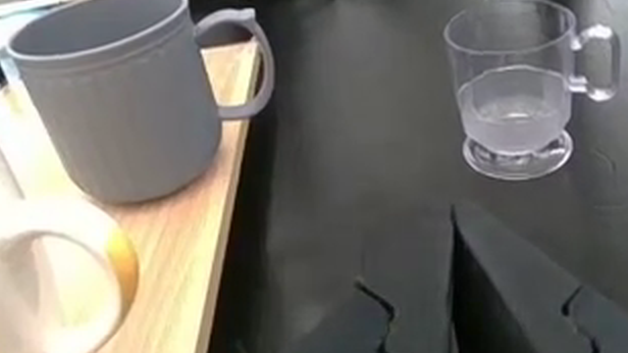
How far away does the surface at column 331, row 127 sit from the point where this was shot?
Its depth is about 46.3 centimetres.
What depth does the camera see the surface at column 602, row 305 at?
Approximately 6.8 centimetres.
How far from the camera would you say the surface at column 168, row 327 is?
Somewhere near 28.9 centimetres.
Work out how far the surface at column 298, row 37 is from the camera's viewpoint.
The depth is 59.8 centimetres.
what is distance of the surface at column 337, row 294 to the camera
About 33.2 centimetres.
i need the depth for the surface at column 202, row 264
Roughly 31.7 centimetres.
